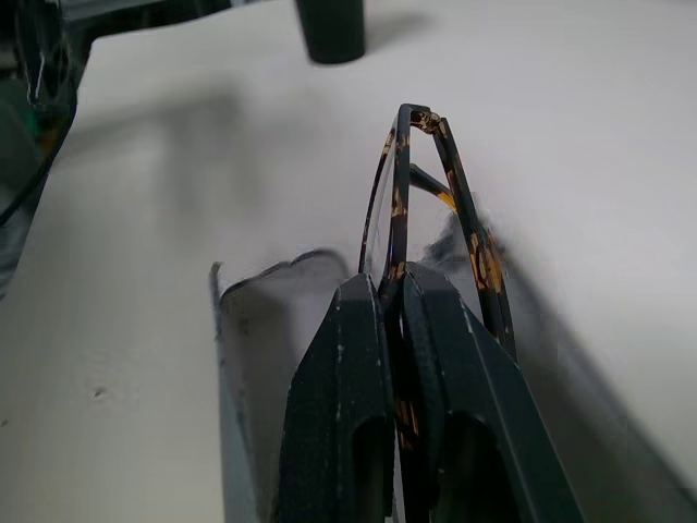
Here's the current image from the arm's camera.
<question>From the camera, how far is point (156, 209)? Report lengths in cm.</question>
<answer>~27.4 cm</answer>
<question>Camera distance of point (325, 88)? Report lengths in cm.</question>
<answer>~36.9 cm</answer>
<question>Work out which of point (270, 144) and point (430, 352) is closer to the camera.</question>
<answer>point (430, 352)</answer>
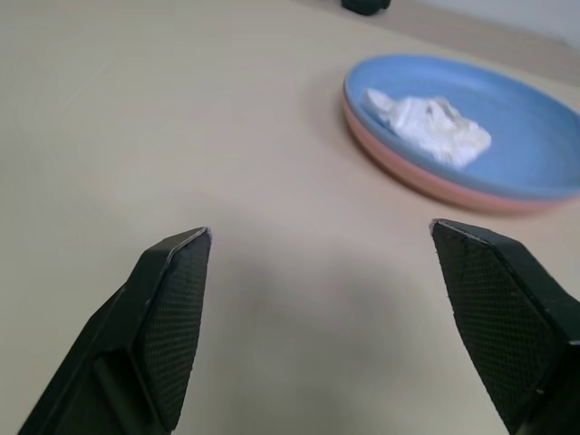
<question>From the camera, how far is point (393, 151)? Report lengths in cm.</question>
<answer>~22.2 cm</answer>
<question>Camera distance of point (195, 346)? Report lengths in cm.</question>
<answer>~8.5 cm</answer>
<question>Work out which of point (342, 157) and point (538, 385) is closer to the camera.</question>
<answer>point (538, 385)</answer>
